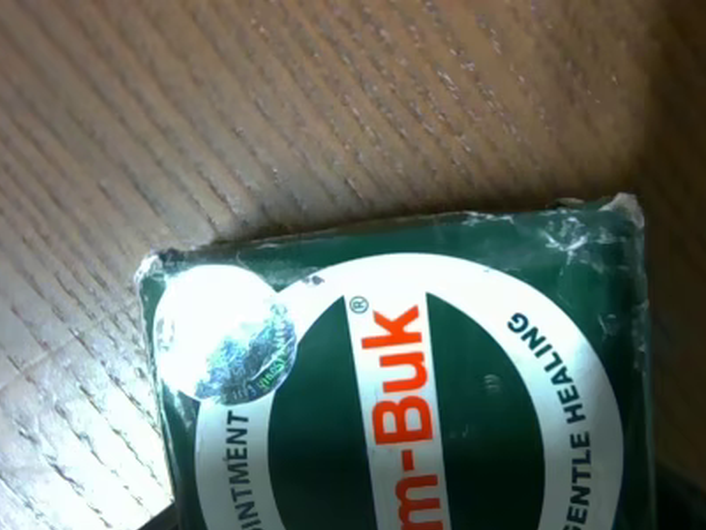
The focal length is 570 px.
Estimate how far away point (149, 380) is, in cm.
9.5
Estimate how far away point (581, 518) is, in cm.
7.0
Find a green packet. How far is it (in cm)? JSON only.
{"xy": [401, 363], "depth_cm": 6.8}
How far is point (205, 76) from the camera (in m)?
0.087
